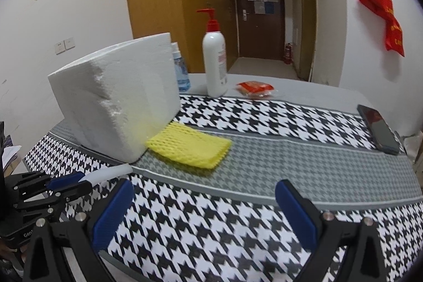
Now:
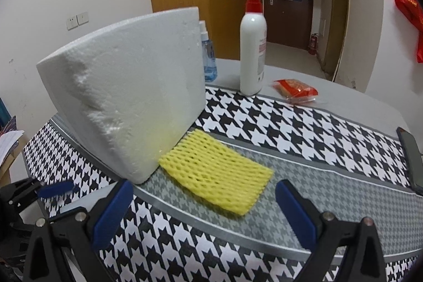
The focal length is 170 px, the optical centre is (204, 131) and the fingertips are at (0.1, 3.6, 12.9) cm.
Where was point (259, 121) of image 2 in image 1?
[222, 113]
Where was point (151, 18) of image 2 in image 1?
[137, 42]
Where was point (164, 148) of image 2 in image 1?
[150, 135]
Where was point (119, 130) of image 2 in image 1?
[119, 114]
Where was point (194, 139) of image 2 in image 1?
[171, 127]
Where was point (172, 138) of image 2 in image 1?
[155, 129]
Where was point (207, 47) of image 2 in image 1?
[180, 64]
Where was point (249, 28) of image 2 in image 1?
[209, 44]
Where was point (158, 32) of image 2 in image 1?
[142, 51]
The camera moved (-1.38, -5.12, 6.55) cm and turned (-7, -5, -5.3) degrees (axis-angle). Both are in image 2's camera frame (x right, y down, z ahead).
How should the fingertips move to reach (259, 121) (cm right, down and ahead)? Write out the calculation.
In image 1: (222, 113)
Lens distortion: small
With the camera's turn undone = (222, 113) rotated by (7, 5, 5.3) degrees = (240, 94)
Shift in y = 94 - 121 = -27 px
Pixels from centre = 94 - 131 = -37 px
Depth = (focal length * move down - pixels from centre * move ahead) / shift = (170 * (-5.12) - (-37) * 6.55) / (-27) = (-870.4 - (-242.35)) / (-27) = -628.05 / (-27) = 23.3 cm
Right of the camera ≈ 7.8 cm
Down from the camera ≈ -1.4 cm
Offset = (right, down, depth) - fingertips = (7.8, -1.4, 23.3) - (0.1, 3.6, 12.9) = (7.7, -5.0, 10.4) cm
Between the fingers? no
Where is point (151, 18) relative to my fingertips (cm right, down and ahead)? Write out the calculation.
In image 1: (137, 42)
Lens distortion: too large to triangulate
Depth by eye ≈ 11.5 cm
Right of the camera ≈ -4.5 cm
Down from the camera ≈ -9.6 cm
Offset = (right, down, depth) - fingertips = (-4.5, -9.6, 11.5) - (0.1, 3.6, 12.9) = (-4.6, -13.2, -1.4) cm
Between the fingers? no
